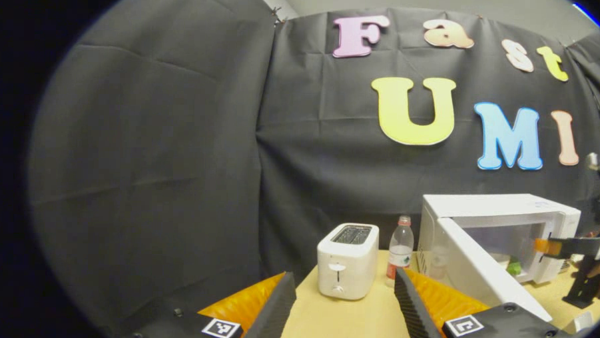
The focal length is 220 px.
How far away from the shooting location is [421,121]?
0.714m

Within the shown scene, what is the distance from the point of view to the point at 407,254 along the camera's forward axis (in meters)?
0.480

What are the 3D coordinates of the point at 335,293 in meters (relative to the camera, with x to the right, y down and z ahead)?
(0.075, 0.354, 0.448)

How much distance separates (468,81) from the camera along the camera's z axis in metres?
0.638

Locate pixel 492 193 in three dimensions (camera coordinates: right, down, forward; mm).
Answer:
(772, 104, 598)

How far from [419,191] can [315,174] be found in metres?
0.411

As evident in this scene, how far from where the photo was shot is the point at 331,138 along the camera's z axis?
32.00 inches

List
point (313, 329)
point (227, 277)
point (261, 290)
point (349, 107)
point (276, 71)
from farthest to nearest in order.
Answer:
point (276, 71) > point (349, 107) > point (227, 277) > point (313, 329) > point (261, 290)

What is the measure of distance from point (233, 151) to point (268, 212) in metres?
0.333

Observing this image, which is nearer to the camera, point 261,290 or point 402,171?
point 261,290

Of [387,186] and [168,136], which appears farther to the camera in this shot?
[387,186]

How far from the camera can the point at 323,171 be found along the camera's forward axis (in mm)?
818

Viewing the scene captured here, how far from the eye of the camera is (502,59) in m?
0.536

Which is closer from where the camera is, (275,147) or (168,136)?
(168,136)

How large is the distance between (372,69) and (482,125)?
1.802 ft

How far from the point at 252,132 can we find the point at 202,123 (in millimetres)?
246

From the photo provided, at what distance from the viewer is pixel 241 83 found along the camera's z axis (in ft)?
2.640

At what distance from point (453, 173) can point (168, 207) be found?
99.8cm

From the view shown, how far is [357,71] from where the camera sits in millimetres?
827

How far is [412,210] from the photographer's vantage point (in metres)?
0.712

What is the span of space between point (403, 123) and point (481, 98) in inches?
16.10

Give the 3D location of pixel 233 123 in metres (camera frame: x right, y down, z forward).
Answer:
(-0.262, -0.198, 0.778)

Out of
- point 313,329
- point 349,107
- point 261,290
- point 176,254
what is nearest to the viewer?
point 261,290
